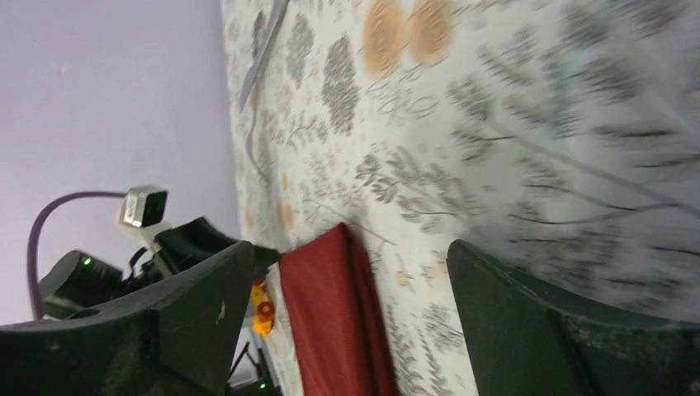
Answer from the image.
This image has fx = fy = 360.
the red cloth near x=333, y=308 sideways correction:
left: 1.3 cm
fingertips to the red cloth along approach axis:
2.3 cm
